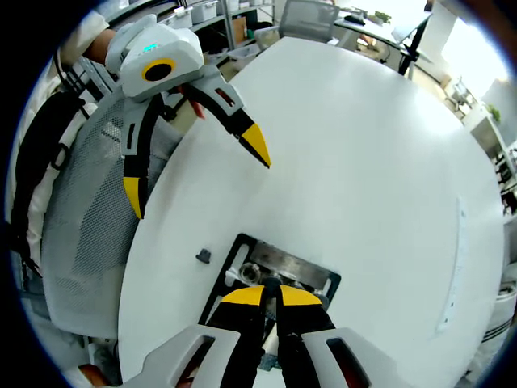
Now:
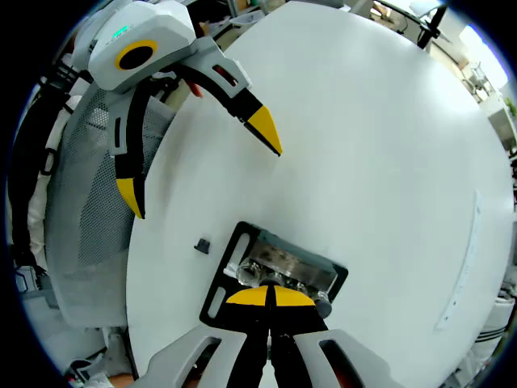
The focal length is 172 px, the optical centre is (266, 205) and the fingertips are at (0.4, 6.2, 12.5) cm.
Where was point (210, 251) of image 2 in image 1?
[211, 261]
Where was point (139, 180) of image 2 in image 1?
[144, 185]
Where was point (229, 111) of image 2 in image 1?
[226, 128]
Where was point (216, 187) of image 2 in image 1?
[217, 202]
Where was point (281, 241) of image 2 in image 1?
[278, 248]
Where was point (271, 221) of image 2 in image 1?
[267, 232]
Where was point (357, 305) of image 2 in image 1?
[353, 311]
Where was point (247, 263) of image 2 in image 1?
[249, 263]
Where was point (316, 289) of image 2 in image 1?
[312, 288]
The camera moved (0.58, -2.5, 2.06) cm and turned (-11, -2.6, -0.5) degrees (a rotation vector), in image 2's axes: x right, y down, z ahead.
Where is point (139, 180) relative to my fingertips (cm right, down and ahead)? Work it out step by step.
Match in image 1: (144, 185)
Lens distortion: too large to triangulate
Depth ~ 13.1 cm
Right of the camera ~ -12.3 cm
Down from the camera ~ -2.4 cm
From the fingertips = (right, down, depth) - fingertips = (-12.3, -2.4, 13.1) - (0.4, 6.2, 12.5) = (-12.7, -8.6, 0.6) cm
If I closed now, would that point be between the fingertips? no
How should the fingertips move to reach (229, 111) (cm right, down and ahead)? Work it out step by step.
Match in image 1: (226, 128)
Lens distortion: too large to triangulate
Depth ~ 13.0 cm
Right of the camera ~ -3.3 cm
Down from the camera ~ -8.1 cm
From the fingertips = (right, down, depth) - fingertips = (-3.3, -8.1, 13.0) - (0.4, 6.2, 12.5) = (-3.7, -14.3, 0.5) cm
If I closed now, would that point be between the fingertips? no
